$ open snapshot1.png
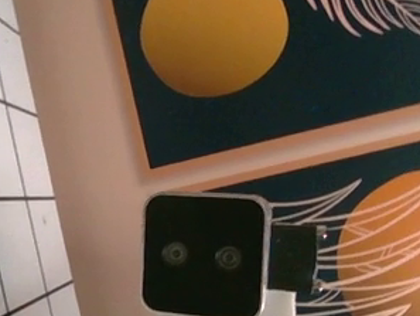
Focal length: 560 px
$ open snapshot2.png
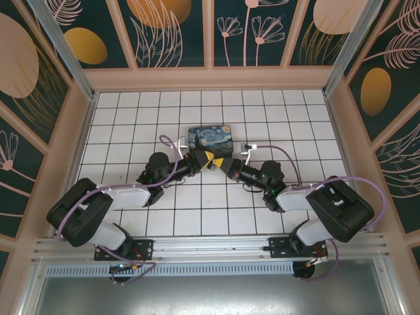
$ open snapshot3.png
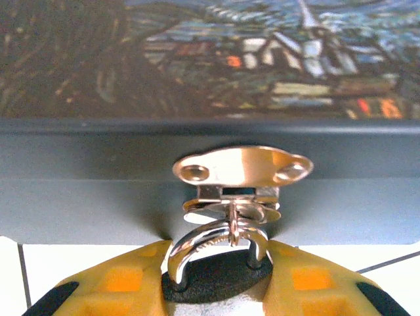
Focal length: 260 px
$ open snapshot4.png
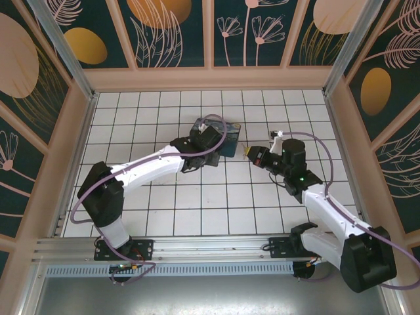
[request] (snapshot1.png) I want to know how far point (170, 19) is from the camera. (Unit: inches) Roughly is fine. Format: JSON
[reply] {"answer_in": 29}
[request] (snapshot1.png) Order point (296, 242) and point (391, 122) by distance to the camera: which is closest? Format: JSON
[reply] {"answer": "point (296, 242)"}
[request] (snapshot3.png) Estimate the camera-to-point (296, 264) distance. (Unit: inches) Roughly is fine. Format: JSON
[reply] {"answer_in": 3}
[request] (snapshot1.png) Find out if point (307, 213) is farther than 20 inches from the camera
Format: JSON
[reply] {"answer": true}
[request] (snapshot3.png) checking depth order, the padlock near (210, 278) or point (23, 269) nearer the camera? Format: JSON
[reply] {"answer": "padlock near (210, 278)"}
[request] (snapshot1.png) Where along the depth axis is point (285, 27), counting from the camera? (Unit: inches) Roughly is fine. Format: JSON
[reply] {"answer_in": 28}
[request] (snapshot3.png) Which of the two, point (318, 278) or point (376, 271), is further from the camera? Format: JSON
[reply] {"answer": "point (376, 271)"}
